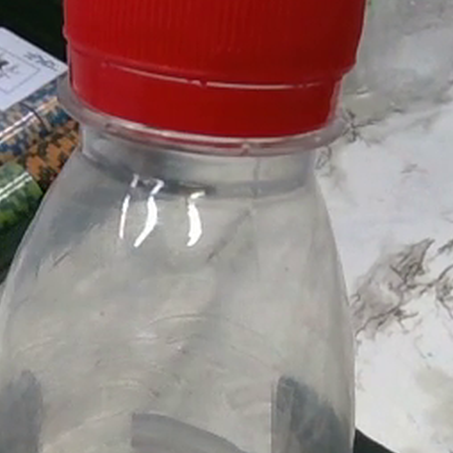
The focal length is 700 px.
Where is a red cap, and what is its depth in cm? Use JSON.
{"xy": [214, 24], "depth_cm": 6.6}
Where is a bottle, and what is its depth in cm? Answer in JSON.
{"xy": [163, 452], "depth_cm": 8.3}
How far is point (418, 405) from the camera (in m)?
0.389
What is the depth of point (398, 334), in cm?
41.7
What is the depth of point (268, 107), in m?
0.072
